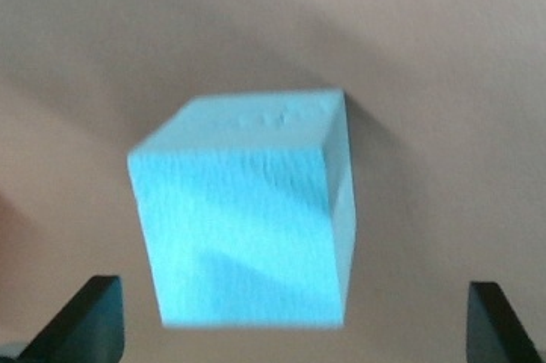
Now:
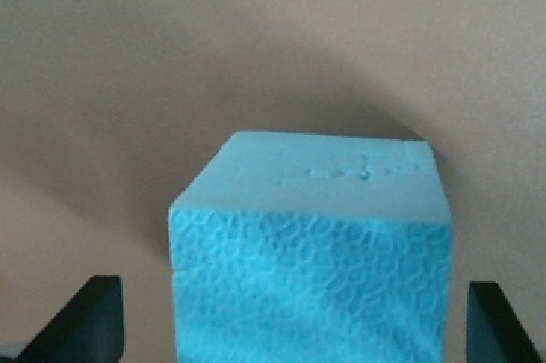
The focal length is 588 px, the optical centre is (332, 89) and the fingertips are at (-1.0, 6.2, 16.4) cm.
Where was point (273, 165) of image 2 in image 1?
[213, 119]
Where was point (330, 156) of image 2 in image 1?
[259, 109]
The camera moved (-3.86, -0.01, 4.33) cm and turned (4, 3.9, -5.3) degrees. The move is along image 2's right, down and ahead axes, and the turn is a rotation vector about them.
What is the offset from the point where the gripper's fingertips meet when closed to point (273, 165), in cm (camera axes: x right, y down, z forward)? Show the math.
In image 1: (213, 119)
Lens distortion: small
Corrected for the turn = (213, 119) rotated by (-4, -3.9, 5.3) degrees = (166, 148)
Disparity in x = 166 − 273 = -107 px
Pixels from centre = 166 − 332 = -166 px
Depth = (focal length × move right − pixels from centre × move ahead) / disparity = (588 × (-3.86) − (-166) × 4.33) / (-107) = (-2269.68 − (-718.78)) / (-107) = -1550.9 / (-107) = 14.5 cm
Right of the camera = (x − centre x) × depth / focal length = (273 − 332) × 14.5 / 588 = -1.5 cm
Down from the camera = (y − centre y) × depth / focal length = (165 − 89) × 14.5 / 588 = 1.9 cm
Offset = (right, down, depth) − fingertips = (-1.5, 1.9, 14.5) − (-1.0, 6.2, 16.4) = (-0.5, -4.3, -1.9) cm
Between the fingers? no
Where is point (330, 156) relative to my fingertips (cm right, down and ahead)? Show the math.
In image 1: (259, 109)
Lens distortion: small
Corrected for the turn = (259, 109) rotated by (-4, -3.9, 5.3) degrees = (214, 142)
Disparity in x = 214 − 330 = -116 px
Pixels from centre = 214 − 332 = -118 px
Depth = (focal length × move right − pixels from centre × move ahead) / disparity = (588 × (-3.86) − (-118) × 4.33) / (-116) = (-2269.68 − (-510.94)) / (-116) = -1758.74 / (-116) = 15.2 cm
Right of the camera = (x − centre x) × depth / focal length = (330 − 332) × 15.2 / 588 = -0.1 cm
Down from the camera = (y − centre y) × depth / focal length = (156 − 89) × 15.2 / 588 = 1.7 cm
Offset = (right, down, depth) − fingertips = (-0.1, 1.7, 15.2) − (-1.0, 6.2, 16.4) = (0.9, -4.5, -1.2) cm
Between the fingers? no
